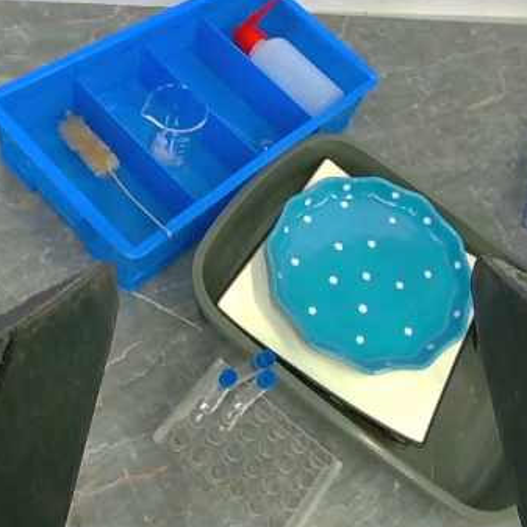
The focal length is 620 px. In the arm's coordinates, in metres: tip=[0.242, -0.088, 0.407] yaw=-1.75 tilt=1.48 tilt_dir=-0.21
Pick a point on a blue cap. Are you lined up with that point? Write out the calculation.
Blue cap: pixel (266, 379)
Going straight down, the gripper lands at: (151, 501)
Error right in the picture ≈ 0.068 m
Error up in the picture ≈ 0.074 m
Picture right, in the arm's axes = (cos(yaw), sin(yaw)) = (cos(-1.75), sin(-1.75)) = (-0.178, -0.984)
Picture up, in the arm's axes = (-sin(yaw), cos(yaw)) = (0.984, -0.178)
Move = error right × picture right + error up × picture up = 0.068 × (-0.178, -0.984) + 0.074 × (0.984, -0.178) = (0.061, -0.080) m
New position = tip + move = (0.242, -0.088) + (0.061, -0.080) = (0.303, -0.168) m
Length of the move = √(0.061² + (-0.080)²) = 0.101 m
Lined up (within 0.02 m)? 0.101 ≥ 0.02, so no
